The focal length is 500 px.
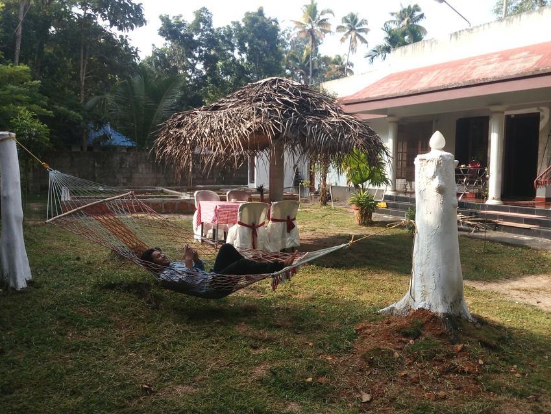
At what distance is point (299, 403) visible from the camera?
8.14 feet

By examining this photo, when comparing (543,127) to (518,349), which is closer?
(518,349)

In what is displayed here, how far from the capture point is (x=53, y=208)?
9.71 m

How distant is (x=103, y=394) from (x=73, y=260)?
128 inches

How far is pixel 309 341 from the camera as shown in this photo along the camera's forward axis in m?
3.28

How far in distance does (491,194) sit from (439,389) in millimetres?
7177

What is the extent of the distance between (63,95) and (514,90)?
1250cm

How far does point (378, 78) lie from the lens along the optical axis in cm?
1282

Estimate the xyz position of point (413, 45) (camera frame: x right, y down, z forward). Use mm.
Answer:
(3273, -3810, 11766)

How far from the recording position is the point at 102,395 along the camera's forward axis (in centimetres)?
250

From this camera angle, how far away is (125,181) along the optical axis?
15.2 m

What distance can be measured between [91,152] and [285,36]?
871 inches

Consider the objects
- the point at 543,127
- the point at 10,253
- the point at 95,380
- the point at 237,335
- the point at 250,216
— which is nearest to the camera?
the point at 95,380

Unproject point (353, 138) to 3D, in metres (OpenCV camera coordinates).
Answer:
(0.98, -0.86, 6.26)

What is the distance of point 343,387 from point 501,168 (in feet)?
24.9

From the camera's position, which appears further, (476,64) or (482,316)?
(476,64)

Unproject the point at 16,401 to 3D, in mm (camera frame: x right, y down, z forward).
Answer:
(-1222, 920, 2424)

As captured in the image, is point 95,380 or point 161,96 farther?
point 161,96

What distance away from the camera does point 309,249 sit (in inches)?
261

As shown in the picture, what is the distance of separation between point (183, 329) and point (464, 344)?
5.98 ft

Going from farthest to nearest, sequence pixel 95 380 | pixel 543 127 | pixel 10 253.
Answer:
pixel 543 127 > pixel 10 253 > pixel 95 380

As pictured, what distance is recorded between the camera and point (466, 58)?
10.4 meters

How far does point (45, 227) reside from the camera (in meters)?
7.70
